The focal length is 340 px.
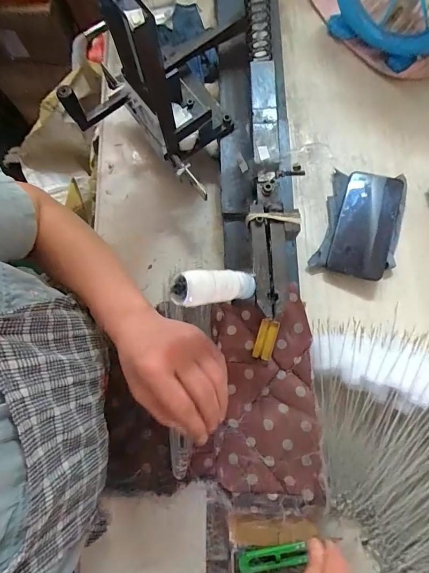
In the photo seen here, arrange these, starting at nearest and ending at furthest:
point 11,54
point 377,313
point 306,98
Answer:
point 377,313 → point 306,98 → point 11,54

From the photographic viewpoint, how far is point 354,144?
0.544 m

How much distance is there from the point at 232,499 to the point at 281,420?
0.105 meters

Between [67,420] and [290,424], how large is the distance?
0.246 meters

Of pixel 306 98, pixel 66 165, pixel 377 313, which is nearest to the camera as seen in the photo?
pixel 377 313

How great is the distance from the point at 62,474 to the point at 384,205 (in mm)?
509

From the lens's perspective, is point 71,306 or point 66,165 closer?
point 71,306

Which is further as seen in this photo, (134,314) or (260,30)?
(260,30)

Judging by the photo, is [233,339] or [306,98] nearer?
[233,339]

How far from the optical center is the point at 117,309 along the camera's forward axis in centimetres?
34.5

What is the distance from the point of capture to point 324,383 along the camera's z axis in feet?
1.443

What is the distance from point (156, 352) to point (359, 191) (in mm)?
396

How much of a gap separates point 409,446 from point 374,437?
0.128 feet

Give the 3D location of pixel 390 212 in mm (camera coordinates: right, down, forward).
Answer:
(257, -107, 500)

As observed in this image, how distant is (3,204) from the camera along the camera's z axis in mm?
307

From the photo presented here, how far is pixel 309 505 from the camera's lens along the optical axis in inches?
15.34

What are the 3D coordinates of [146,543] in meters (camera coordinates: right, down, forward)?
(-0.085, 0.321, 0.430)

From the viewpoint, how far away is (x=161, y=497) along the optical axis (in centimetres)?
43.5

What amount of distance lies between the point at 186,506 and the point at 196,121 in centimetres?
48.4

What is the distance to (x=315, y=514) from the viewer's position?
0.389 meters

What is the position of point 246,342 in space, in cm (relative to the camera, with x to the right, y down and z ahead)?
(4.1, 7.0, 43.3)

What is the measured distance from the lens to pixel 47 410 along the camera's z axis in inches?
10.67

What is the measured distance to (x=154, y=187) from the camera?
1.789 ft
